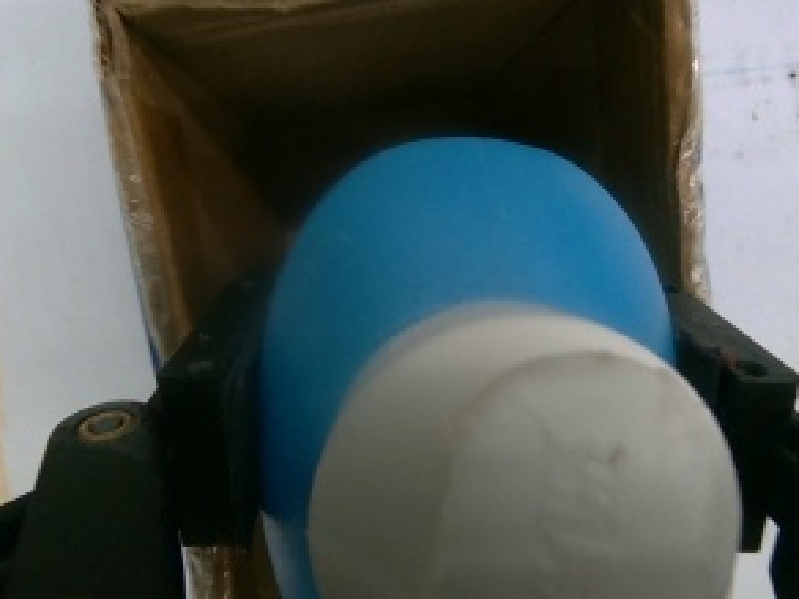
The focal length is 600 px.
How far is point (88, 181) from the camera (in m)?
0.268
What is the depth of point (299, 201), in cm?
26.2
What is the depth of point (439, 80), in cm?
20.1
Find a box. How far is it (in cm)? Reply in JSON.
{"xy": [296, 56], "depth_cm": 13.6}
